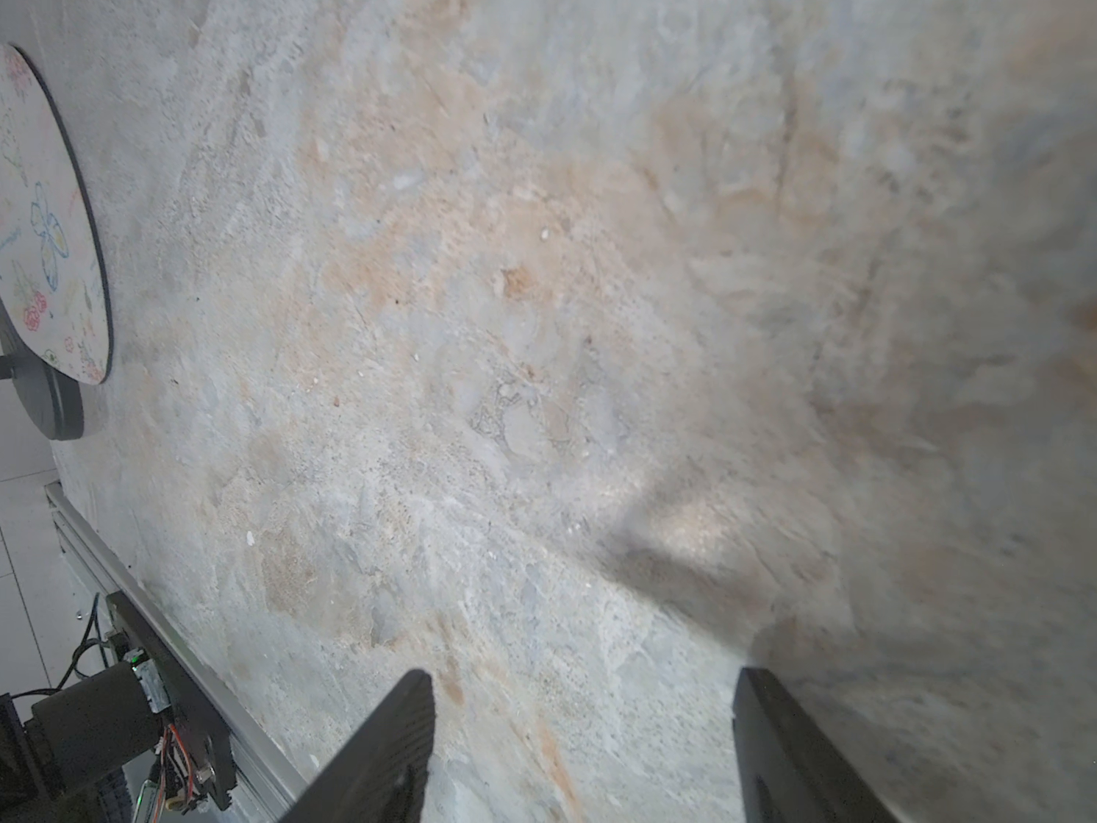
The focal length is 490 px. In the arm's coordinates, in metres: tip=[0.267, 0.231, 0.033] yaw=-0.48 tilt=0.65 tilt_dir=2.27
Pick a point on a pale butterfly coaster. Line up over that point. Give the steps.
Pale butterfly coaster: at (44, 224)
Going straight down, the gripper lands at: (639, 625)
Offset right in the picture ≈ -0.423 m
Offset up in the picture ≈ 0.101 m
Picture right, in the arm's axes = (cos(yaw), sin(yaw)) = (cos(-0.48), sin(-0.48)) = (0.887, -0.462)
Picture up, in the arm's axes = (-sin(yaw), cos(yaw)) = (0.462, 0.887)
Move = offset right * picture right + offset up * picture up = -0.423 * (0.887, -0.462) + 0.101 * (0.462, 0.887) = (-0.329, 0.285) m
Goal = tip + move = (0.267, 0.231) + (-0.329, 0.285) = (-0.062, 0.516) m
Length of the move = sqrt((-0.329)^2 + 0.285^2) = 0.435 m
Lined up to begin with (within 0.02 m)? 0.435 >= 0.02, so no
